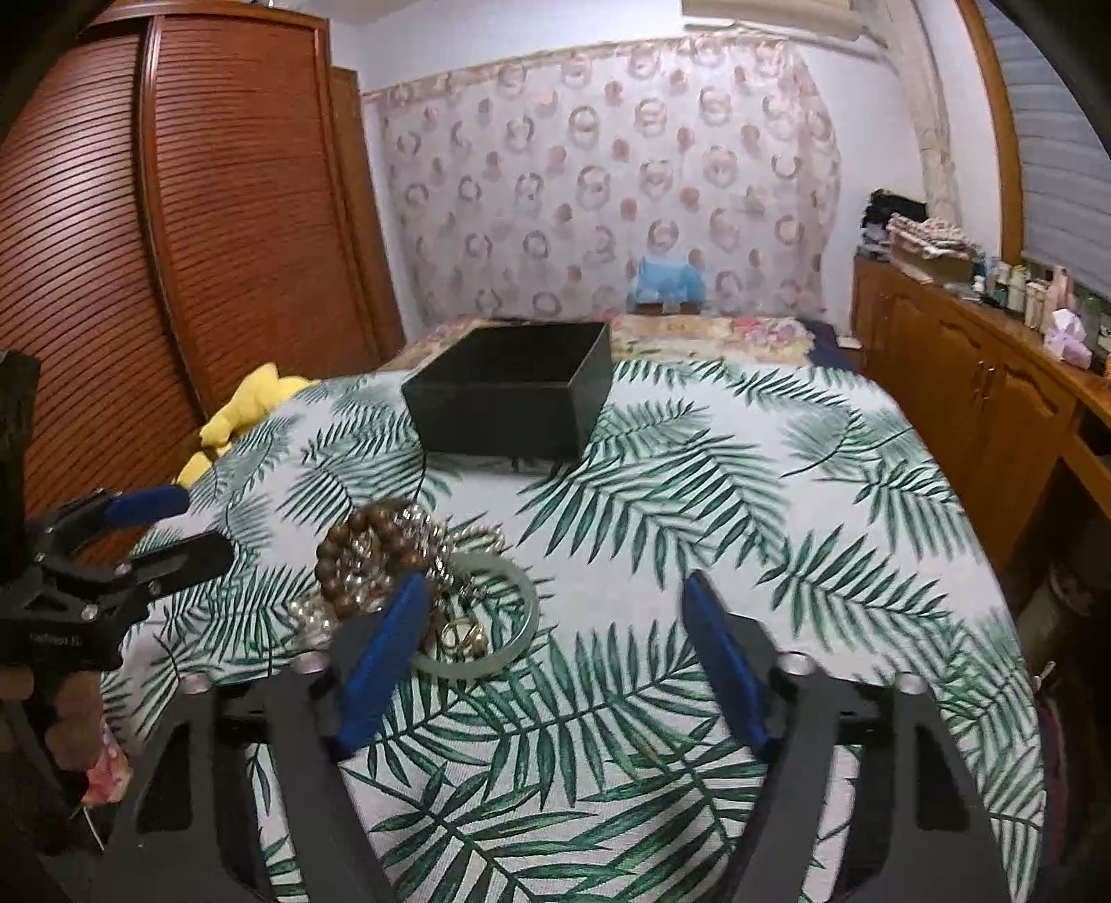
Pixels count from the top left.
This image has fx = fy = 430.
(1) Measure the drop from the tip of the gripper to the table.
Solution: The drop is 61 mm.
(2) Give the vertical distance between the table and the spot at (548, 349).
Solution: Its height is 34 mm.
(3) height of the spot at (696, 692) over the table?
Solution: Its height is 0 mm.
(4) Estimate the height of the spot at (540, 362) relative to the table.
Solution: It's 22 mm up.
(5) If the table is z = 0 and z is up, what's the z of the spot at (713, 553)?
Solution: It's 0 mm up.
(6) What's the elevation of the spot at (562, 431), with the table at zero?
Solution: It's 24 mm up.
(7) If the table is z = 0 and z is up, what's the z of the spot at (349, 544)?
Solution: It's 22 mm up.
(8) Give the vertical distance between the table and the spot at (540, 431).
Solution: It's 23 mm up.
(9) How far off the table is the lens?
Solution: It's 165 mm up.
